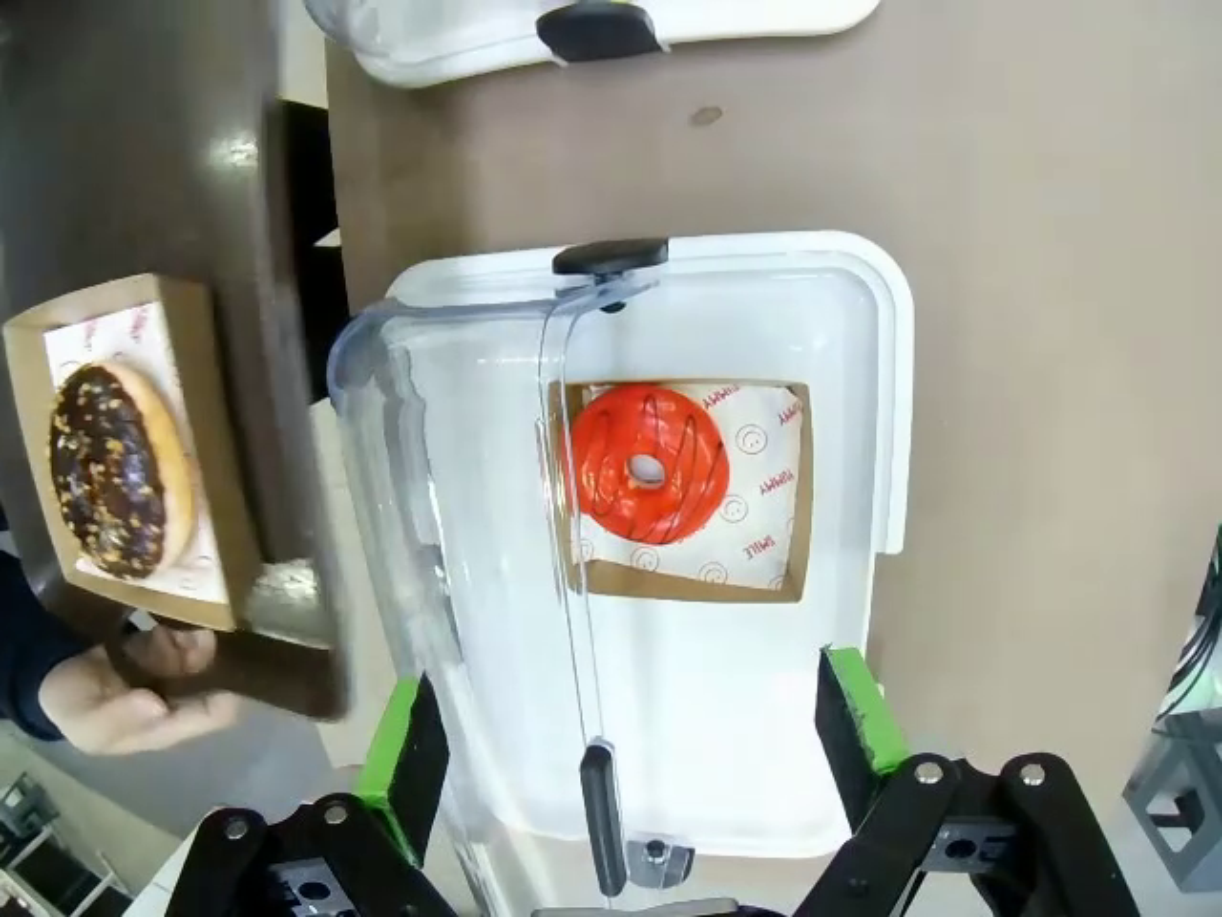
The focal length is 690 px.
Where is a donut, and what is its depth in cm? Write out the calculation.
Location: (652, 463)
Edges: (650, 384), (650, 543)
Apparent span = 543 - 384 = 159 px
Real span ≈ 9.1 cm
Depth = focal length × real span / apparent span = 690 × 9.1 / 159 = 39.5 cm
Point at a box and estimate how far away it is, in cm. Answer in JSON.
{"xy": [608, 577], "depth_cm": 42.4}
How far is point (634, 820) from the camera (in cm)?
51.4
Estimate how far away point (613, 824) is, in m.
0.264
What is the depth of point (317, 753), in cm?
203.7
